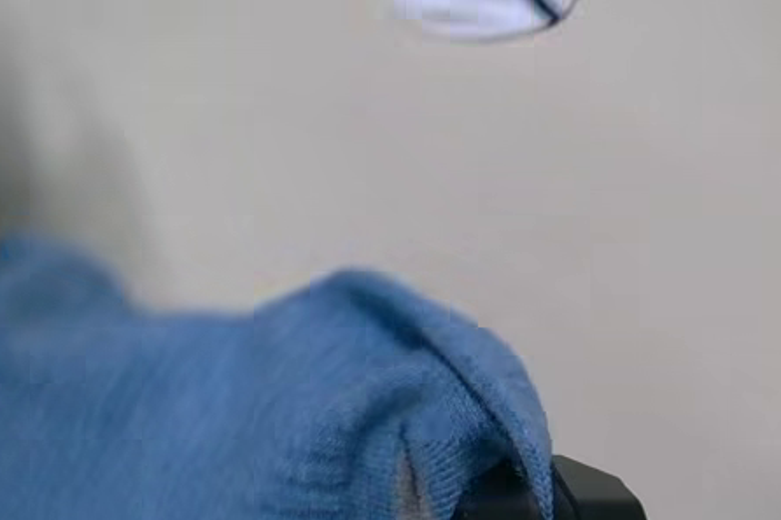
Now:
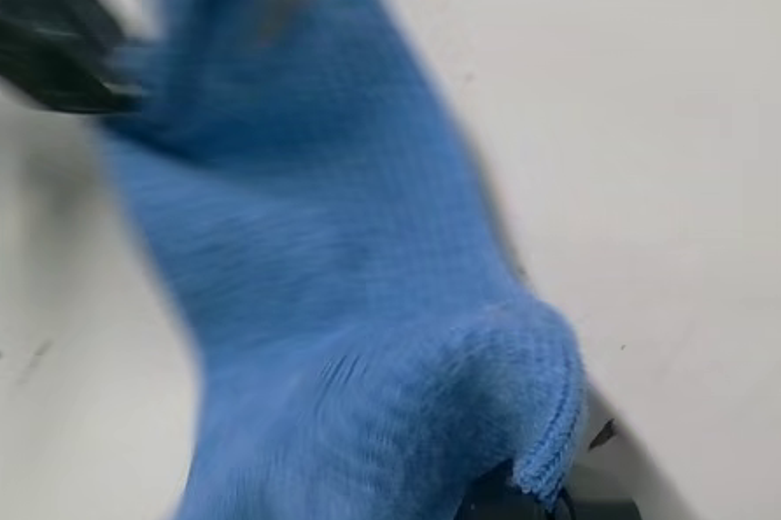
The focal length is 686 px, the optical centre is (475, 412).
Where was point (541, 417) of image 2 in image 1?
moved
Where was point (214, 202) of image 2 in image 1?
[53, 351]
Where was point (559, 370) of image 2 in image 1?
moved
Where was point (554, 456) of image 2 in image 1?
moved
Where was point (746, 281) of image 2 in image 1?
out of view
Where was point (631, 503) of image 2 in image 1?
on the gripper
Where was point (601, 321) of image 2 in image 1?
out of view
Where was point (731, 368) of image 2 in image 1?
out of view
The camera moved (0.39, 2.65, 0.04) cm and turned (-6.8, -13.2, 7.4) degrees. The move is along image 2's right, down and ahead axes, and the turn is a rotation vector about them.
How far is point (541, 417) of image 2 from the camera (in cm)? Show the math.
Match in image 1: it moved, so can't triangulate
Depth ≈ 8.7 cm
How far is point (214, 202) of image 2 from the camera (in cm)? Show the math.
Match in image 1: (53, 351)
Lens distortion: small
With the camera's turn undone = (53, 351) rotated by (6.8, 13.2, -7.4) degrees = (234, 319)
Disparity in y = 319 - 202 = 117 px
Pixels from centre = 319 - 412 = -93 px
Depth = (focal length · move down - pixels from centre · move ahead) / disparity = (686 · 2.65 - (-93) · 0.04) / 117 = (1817.9 - (-3.72)) / 117 = 1821.62 / 117 = 15.6 cm
